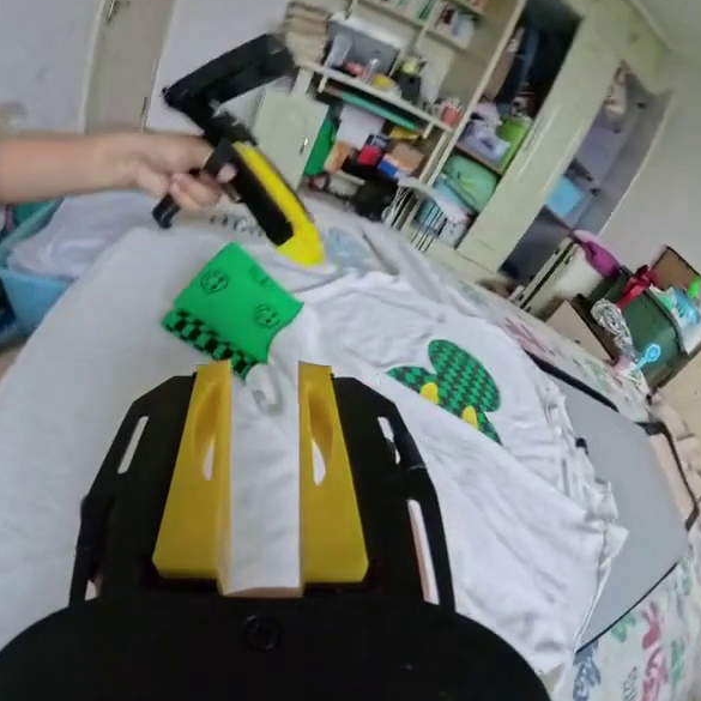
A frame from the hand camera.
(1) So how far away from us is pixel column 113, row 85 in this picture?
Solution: The camera is 191.1 cm from pixel column 113, row 85.
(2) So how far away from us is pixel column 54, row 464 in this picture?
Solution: The camera is 19.0 cm from pixel column 54, row 464.
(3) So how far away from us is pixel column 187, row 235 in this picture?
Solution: The camera is 54.6 cm from pixel column 187, row 235.
